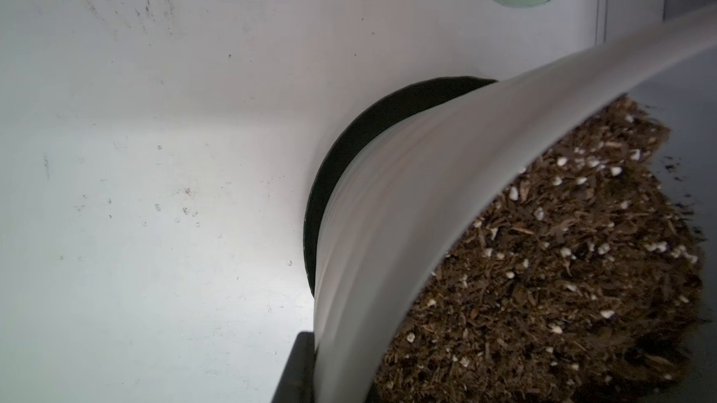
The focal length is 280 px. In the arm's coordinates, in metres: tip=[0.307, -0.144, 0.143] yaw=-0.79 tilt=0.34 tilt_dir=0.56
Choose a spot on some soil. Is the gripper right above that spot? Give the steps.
Soil: pixel (559, 264)
Spot straight below the gripper: (317, 232)
Gap right in the picture ≈ 0.124 m
Gap up in the picture ≈ 0.006 m (measured in the arm's xy plane; from this camera angle, the point appears below the landing spot)
Picture right, in the arm's axes = (cos(yaw), sin(yaw)) = (cos(-0.79), sin(-0.79)) = (0.704, -0.710)
Picture up, in the arm's axes = (-sin(yaw), cos(yaw)) = (0.710, 0.704)
Move = gap right · picture right + gap up · picture up = 0.124 · (0.704, -0.710) + 0.006 · (0.710, 0.704) = (0.092, -0.084) m
Goal = tip + move = (0.307, -0.144) + (0.092, -0.084) = (0.399, -0.228) m
Distance to move = √(0.092² + (-0.084)²) = 0.125 m
Lined up (within 0.02 m)? 0.125 ≥ 0.02, so no
